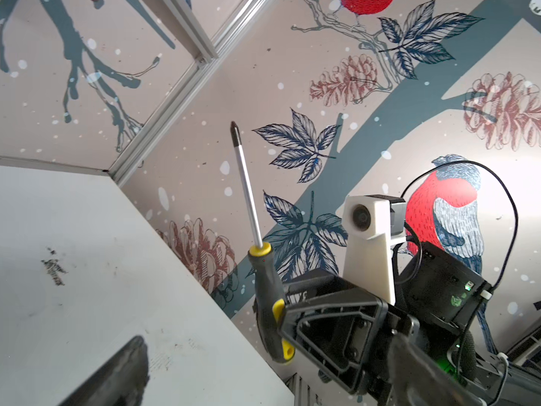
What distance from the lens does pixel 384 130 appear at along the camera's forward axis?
621 mm

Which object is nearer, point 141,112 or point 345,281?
point 345,281

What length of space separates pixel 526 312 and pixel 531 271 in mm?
88

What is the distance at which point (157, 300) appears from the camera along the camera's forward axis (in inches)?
19.30

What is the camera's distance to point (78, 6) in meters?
0.41

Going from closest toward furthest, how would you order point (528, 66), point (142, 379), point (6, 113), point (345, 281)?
1. point (142, 379)
2. point (345, 281)
3. point (6, 113)
4. point (528, 66)

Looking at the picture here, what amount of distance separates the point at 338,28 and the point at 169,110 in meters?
0.48

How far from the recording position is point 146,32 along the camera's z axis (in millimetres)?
524

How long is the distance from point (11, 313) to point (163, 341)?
0.21 meters

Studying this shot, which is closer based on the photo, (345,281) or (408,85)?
(345,281)

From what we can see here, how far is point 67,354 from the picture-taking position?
311 mm

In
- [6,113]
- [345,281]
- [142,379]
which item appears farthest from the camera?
[6,113]

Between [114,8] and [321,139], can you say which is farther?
[321,139]

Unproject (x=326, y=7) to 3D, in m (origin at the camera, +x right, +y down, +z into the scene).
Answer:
(0.140, -0.461, 0.638)

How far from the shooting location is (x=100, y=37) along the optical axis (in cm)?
46.4

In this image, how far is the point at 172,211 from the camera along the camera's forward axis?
2.387 ft

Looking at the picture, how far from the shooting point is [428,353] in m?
0.26

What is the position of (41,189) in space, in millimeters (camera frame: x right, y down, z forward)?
(-426, -24, 463)

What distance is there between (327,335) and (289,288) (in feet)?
0.15

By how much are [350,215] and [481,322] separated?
61.7 cm

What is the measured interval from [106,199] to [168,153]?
0.664 ft

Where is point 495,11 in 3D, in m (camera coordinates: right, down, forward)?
(0.504, -0.400, 0.571)

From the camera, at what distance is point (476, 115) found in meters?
0.58
